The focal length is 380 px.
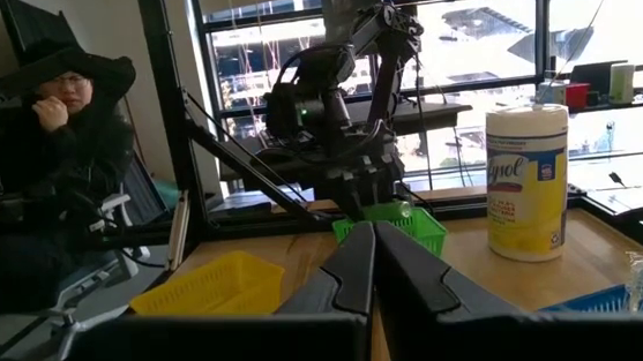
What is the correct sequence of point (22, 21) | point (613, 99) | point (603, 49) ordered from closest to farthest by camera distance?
point (613, 99) < point (22, 21) < point (603, 49)

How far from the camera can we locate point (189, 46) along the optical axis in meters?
3.172

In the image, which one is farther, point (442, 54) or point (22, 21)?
point (442, 54)

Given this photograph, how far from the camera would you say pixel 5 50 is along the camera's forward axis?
234.3 cm

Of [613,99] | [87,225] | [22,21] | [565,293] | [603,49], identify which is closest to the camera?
[565,293]

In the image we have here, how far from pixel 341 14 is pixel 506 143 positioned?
0.961 m

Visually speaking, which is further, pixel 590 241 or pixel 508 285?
pixel 590 241

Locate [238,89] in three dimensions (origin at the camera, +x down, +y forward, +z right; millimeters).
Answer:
(-836, 3433, -753)

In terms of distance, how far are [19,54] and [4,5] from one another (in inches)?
10.53

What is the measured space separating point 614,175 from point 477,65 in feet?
4.688

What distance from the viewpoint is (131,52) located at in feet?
10.369

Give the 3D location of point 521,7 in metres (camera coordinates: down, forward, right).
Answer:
(-1.495, 3.067, 1.724)

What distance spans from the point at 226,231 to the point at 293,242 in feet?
0.477

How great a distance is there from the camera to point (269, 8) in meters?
3.134

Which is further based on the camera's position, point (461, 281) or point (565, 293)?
point (565, 293)

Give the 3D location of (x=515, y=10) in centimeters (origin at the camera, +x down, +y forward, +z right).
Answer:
(-146.9, 308.1, 167.8)

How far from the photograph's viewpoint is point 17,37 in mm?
2167

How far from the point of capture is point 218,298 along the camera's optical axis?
1.692 feet

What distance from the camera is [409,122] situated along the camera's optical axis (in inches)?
42.70

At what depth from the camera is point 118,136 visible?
1517 mm

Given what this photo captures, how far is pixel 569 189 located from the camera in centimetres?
69.0

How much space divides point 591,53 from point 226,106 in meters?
3.275

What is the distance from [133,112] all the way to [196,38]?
2.805 feet
